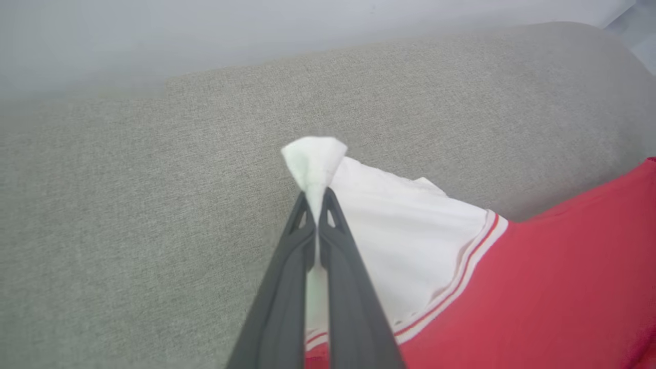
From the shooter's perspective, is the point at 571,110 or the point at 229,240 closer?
the point at 229,240

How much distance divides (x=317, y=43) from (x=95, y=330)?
1.481ft

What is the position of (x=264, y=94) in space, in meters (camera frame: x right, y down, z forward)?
(-0.064, -0.083, 0.261)

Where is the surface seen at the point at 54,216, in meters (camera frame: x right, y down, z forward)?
(-0.203, 0.031, 0.179)

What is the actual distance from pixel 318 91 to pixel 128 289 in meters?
0.23

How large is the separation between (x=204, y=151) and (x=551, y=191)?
347mm

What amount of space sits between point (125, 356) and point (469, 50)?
1.583 ft

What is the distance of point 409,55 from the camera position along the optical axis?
0.33m

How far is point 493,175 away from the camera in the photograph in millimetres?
254

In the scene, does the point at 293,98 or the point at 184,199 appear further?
the point at 293,98

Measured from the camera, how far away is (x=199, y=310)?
168mm

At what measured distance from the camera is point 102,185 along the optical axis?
0.636ft

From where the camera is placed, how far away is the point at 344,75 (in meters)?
0.29

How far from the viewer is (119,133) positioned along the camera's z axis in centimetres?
21.7

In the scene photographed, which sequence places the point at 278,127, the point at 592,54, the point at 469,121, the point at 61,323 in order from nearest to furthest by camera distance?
the point at 61,323 < the point at 278,127 < the point at 469,121 < the point at 592,54

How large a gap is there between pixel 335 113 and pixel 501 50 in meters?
0.30

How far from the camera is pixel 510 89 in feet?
1.06

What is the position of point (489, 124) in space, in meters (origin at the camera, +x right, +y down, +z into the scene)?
(0.185, -0.058, 0.286)

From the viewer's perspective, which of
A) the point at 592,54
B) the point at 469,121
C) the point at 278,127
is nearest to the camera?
the point at 278,127

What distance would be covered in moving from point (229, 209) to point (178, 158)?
0.216ft

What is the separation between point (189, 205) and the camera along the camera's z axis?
0.645ft

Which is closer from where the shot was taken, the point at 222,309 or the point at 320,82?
the point at 222,309

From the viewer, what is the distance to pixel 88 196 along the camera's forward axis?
18.9 cm
